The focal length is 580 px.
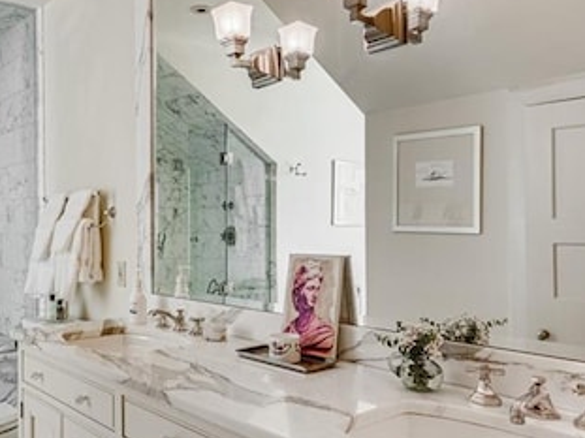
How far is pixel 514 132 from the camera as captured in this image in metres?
1.44

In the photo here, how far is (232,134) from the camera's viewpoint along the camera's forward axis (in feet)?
6.83

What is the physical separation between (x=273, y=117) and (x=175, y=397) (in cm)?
99

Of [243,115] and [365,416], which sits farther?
[243,115]

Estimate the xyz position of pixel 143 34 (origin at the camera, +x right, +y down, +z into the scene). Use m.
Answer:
(-0.61, -0.75, 2.31)

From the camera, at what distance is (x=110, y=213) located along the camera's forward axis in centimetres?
252

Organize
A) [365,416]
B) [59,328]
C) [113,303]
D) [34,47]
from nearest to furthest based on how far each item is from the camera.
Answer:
[365,416] → [59,328] → [113,303] → [34,47]

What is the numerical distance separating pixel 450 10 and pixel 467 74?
0.54 feet

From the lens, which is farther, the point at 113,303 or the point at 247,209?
the point at 113,303

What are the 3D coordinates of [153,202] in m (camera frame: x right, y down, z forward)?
(-0.57, -0.07, 2.29)

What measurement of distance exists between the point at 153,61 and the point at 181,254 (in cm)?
78

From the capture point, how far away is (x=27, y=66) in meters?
3.22

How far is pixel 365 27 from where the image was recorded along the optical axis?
5.44 ft

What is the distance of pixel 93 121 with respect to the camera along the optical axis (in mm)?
2664

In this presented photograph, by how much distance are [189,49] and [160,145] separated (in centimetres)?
38

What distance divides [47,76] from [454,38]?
2.33 m

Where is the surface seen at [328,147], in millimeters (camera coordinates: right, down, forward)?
(94, -212, 1778)

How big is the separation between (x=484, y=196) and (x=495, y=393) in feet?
1.47

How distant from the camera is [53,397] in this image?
5.89ft

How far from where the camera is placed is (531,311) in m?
1.41

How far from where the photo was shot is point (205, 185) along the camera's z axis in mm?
2167

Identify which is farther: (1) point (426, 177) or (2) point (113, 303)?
(2) point (113, 303)

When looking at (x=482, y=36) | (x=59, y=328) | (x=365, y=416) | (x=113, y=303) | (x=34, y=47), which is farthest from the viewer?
(x=34, y=47)
